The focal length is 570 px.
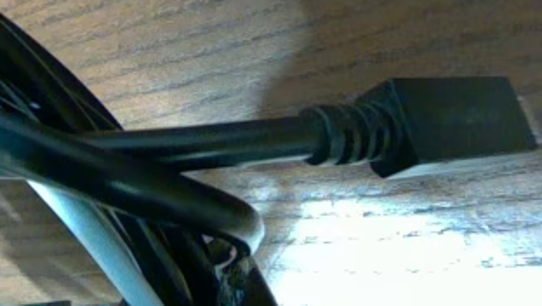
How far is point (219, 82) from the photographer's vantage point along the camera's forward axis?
0.393 ft

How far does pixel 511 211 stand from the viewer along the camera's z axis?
11.2 centimetres

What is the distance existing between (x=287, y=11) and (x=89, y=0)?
0.151 feet

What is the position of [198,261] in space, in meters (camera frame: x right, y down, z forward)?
(-0.011, 0.016, 0.082)

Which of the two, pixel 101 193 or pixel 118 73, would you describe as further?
pixel 118 73

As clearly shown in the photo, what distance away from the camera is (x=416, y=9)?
0.346 ft

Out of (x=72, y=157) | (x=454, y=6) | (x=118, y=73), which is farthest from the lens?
(x=118, y=73)

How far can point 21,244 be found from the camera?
14.9cm

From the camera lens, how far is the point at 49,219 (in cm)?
14.3

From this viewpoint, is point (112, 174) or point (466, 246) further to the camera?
point (466, 246)

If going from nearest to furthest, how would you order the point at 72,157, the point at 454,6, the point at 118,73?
the point at 72,157 → the point at 454,6 → the point at 118,73

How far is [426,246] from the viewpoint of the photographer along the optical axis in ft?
0.39

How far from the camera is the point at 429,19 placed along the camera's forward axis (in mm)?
106

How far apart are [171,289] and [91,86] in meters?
0.07

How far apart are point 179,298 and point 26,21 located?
8.4 centimetres

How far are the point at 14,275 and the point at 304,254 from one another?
0.276 feet

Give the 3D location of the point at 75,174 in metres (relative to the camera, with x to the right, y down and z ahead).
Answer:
(-0.024, 0.003, 0.066)

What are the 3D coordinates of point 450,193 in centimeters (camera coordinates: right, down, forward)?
(3.3, 0.7, 11.4)

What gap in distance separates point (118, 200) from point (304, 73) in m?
0.06

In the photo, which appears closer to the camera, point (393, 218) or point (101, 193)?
point (101, 193)

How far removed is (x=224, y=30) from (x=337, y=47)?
0.02 meters

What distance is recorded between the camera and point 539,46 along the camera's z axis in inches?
4.04

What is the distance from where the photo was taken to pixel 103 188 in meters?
0.07
